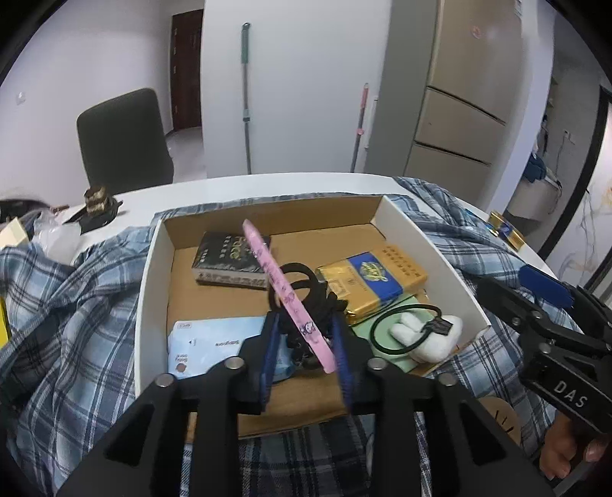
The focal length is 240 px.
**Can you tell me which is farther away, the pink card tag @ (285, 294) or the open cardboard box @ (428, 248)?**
The open cardboard box is further away.

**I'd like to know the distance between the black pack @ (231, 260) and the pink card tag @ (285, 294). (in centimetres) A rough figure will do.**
Approximately 9 centimeters.

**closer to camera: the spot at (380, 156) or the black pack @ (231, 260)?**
That would be the black pack @ (231, 260).

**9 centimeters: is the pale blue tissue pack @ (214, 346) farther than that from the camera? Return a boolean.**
True

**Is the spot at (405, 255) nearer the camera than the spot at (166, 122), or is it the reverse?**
The spot at (405, 255) is in front.

